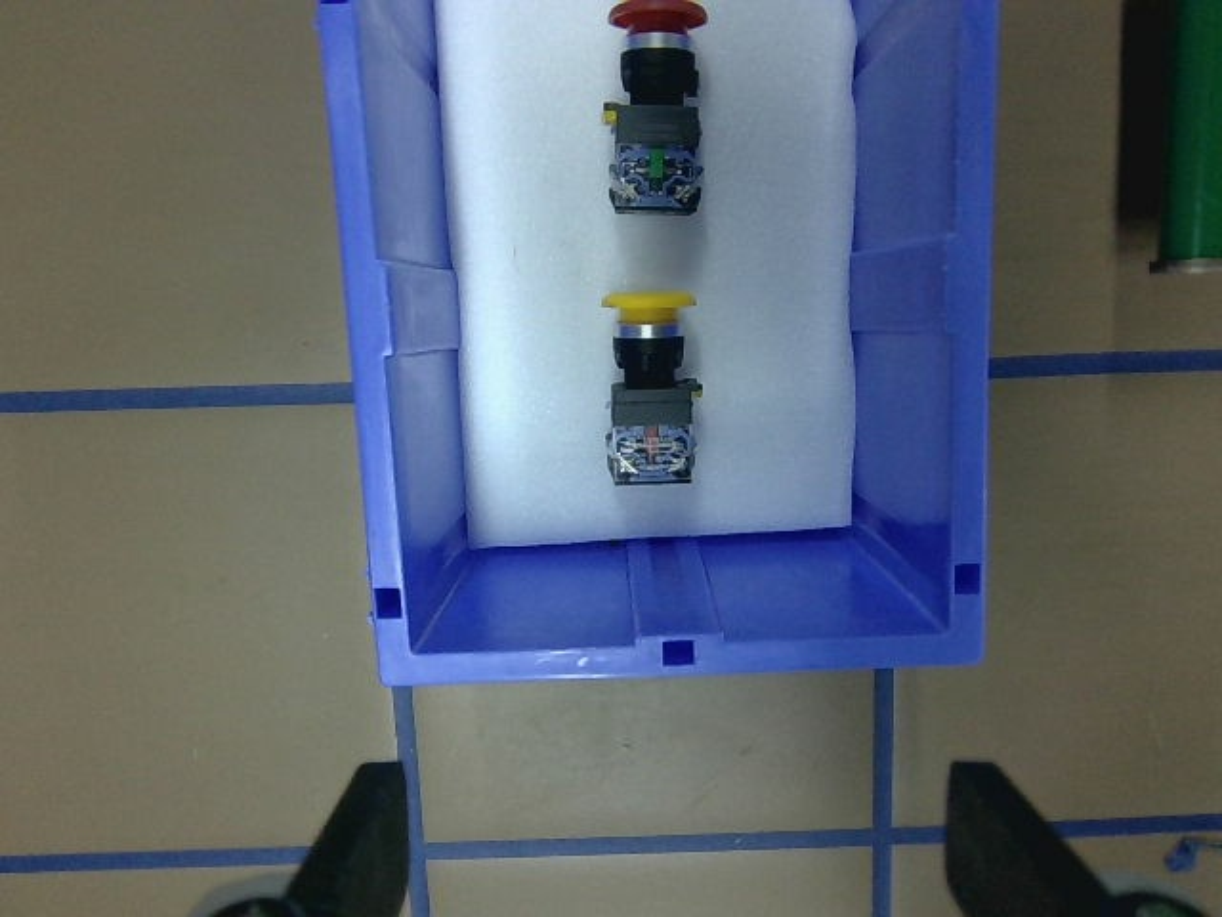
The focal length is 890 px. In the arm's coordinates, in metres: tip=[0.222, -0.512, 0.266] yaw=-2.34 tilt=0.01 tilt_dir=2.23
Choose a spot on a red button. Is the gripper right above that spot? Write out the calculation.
Red button: pixel (653, 117)
Spot straight below the gripper: (648, 525)
Offset right in the picture ≈ 0.005 m
Offset up in the picture ≈ 0.166 m
Picture right, in the arm's axes = (cos(yaw), sin(yaw)) = (cos(-2.34), sin(-2.34)) = (-0.696, -0.718)
Picture up, in the arm's axes = (-sin(yaw), cos(yaw)) = (0.718, -0.696)
Move = offset right * picture right + offset up * picture up = 0.005 * (-0.696, -0.718) + 0.166 * (0.718, -0.696) = (0.116, -0.119) m
New position = tip + move = (0.222, -0.512) + (0.116, -0.119) = (0.338, -0.631) m
Distance to move = sqrt(0.116^2 + (-0.119)^2) = 0.166 m
Lined up (within 0.02 m)? 0.166 >= 0.02, so no
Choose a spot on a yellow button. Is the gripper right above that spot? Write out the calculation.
Yellow button: pixel (650, 390)
Spot straight below the gripper: (648, 525)
Offset right in the picture ≈ 0.001 m
Offset up in the picture ≈ 0.062 m
Picture right, in the arm's axes = (cos(yaw), sin(yaw)) = (cos(-2.34), sin(-2.34)) = (-0.696, -0.718)
Picture up, in the arm's axes = (-sin(yaw), cos(yaw)) = (0.718, -0.696)
Move = offset right * picture right + offset up * picture up = 0.001 * (-0.696, -0.718) + 0.062 * (0.718, -0.696) = (0.044, -0.044) m
New position = tip + move = (0.222, -0.512) + (0.044, -0.044) = (0.266, -0.556) m
Distance to move = sqrt(0.044^2 + (-0.044)^2) = 0.062 m
Lined up (within 0.02 m)? 0.062 >= 0.02, so no
